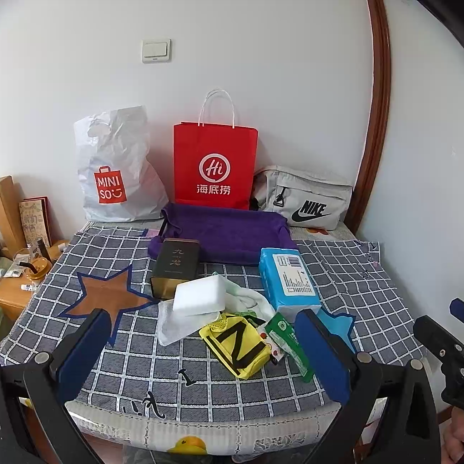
(1) If a slot were cut just big enough for the white foam block at 202,295 to pass through lying flat, could the white plastic bag at 122,189 also pass through it?
Solution: no
(2) With a close-up lens at one fixed working distance, which of the white plastic bag at 122,189 or the white foam block at 202,295 would take less scanning to image completely?
Solution: the white foam block
